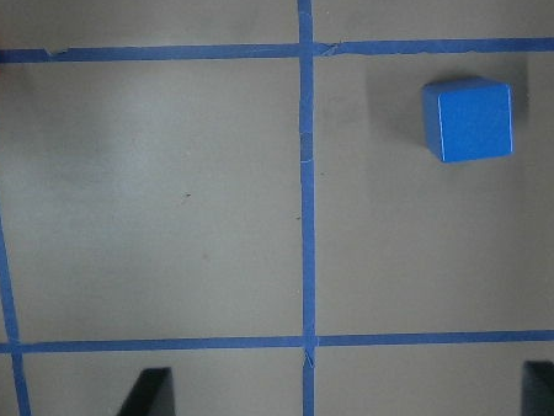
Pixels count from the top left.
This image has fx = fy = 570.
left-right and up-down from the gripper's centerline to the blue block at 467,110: right: 0.097 m; up: 0.076 m
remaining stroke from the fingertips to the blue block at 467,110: 0.232 m
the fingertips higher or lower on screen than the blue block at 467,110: lower
